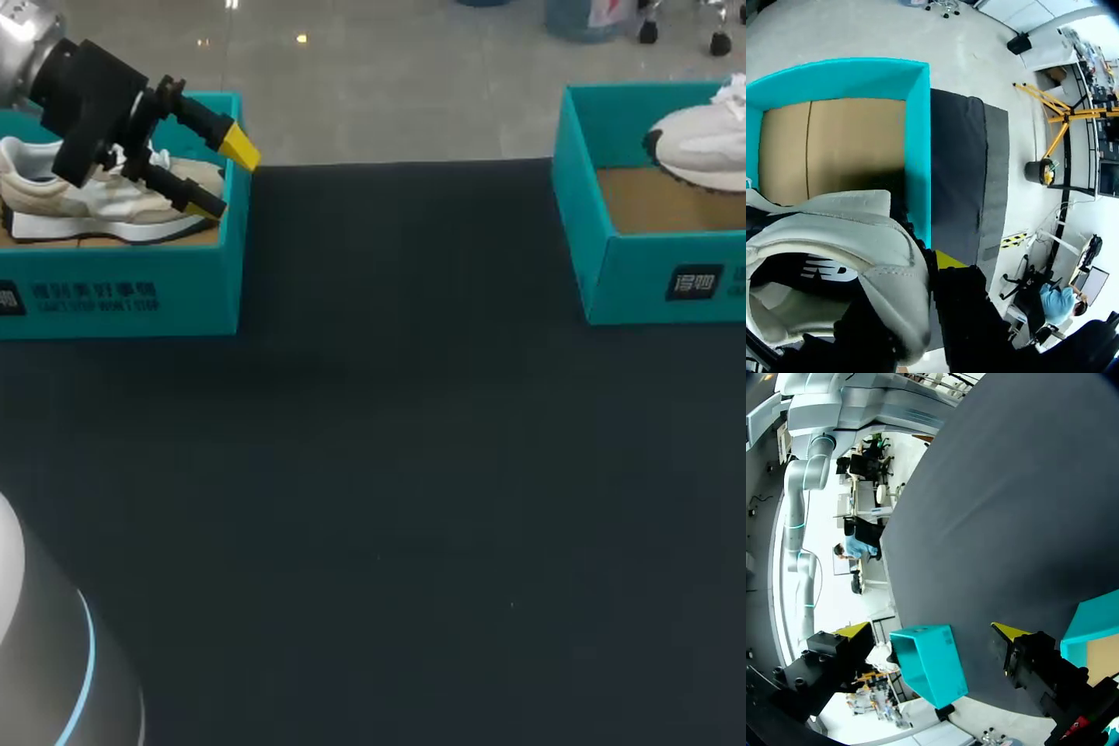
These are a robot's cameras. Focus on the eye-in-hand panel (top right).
[request] How far away from the viewer does the white shoe at pixel (x=812, y=249) sit? (Unit: inches) Format: JSON
[reply] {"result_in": 2.4}
[request] From where the camera sits, does the spot at pixel (x=973, y=194) lie nearer than the open shoebox at pixel (x=916, y=156)? Format: JSON
[reply] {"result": false}
[request] Would you say the spot at pixel (x=863, y=108) or the spot at pixel (x=869, y=248) is farther from the camera? Format: JSON
[reply] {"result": "spot at pixel (x=863, y=108)"}
[request] Which is at less depth: the spot at pixel (x=962, y=223) or the spot at pixel (x=992, y=100)? Format: JSON
[reply] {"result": "spot at pixel (x=962, y=223)"}
